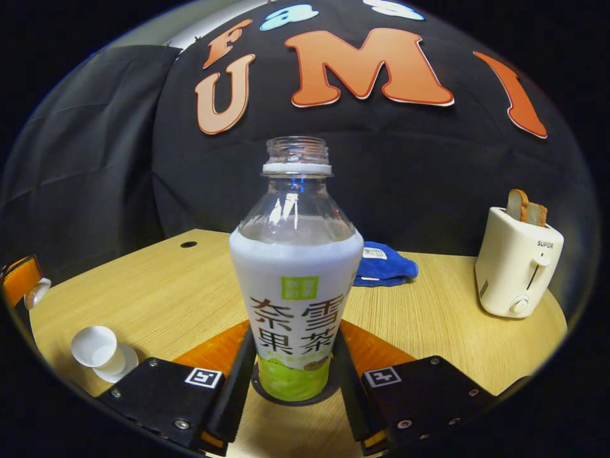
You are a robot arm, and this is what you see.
**What depth does the camera see the point at 211,325 at? I need it in mm. Digits only.**
225

**depth of the point at 338,247
I need it in mm. Digits only.**
69

**Tell me the distance between the point at 340,367 and the point at 224,126. I need it in mm. Digits only.**
657

**What's the distance from my viewpoint to the point at 268,267? I need it in mm. Digits only.**
63

**Depth reading at the point at 152,331? I need it in mm. Digits only.**
190

**Who's farther from the camera here, the point at 224,126 or the point at 340,367?**
point at 224,126

**I want to know how far the point at 132,280 is from the camera. I need it in mm. Digits only.**
322

